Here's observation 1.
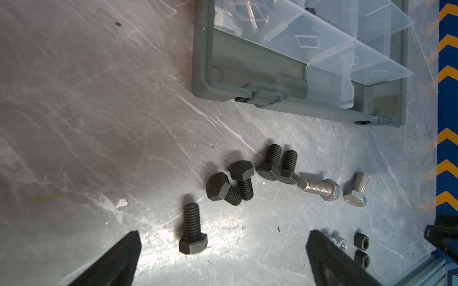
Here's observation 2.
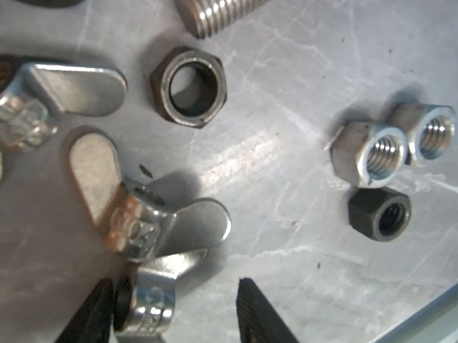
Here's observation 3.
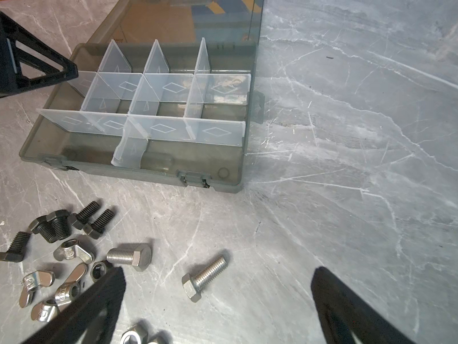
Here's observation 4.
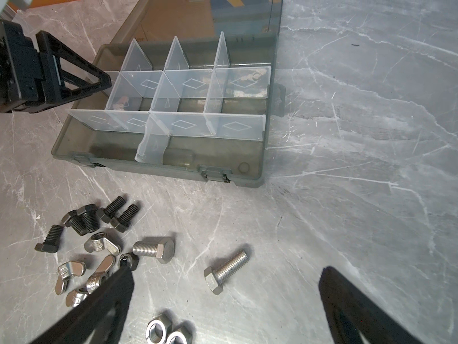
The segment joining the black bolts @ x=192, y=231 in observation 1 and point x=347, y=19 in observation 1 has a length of 9.4 inches.
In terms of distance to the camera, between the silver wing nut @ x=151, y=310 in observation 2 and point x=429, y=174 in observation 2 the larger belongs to point x=429, y=174 in observation 2.
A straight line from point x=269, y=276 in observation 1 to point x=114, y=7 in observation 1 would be 11.0 inches long.
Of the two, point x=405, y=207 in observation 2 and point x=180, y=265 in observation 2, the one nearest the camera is point x=180, y=265 in observation 2.
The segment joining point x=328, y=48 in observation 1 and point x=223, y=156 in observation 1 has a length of 5.9 inches.
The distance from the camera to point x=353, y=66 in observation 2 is 4.3 inches.
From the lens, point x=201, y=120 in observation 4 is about 9.3 inches away.
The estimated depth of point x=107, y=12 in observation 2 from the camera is 2.6 inches.
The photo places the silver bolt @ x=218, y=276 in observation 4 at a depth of 8.2 inches.
